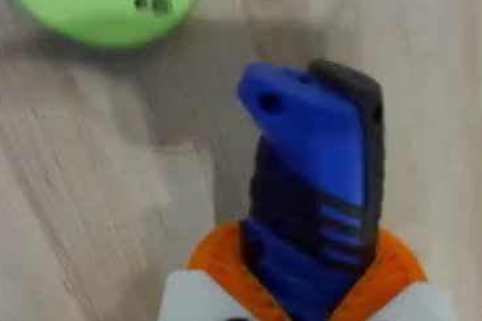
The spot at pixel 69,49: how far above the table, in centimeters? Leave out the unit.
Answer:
0.0
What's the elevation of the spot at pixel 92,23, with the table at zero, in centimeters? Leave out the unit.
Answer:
2.0
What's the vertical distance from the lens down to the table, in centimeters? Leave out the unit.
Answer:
26.5
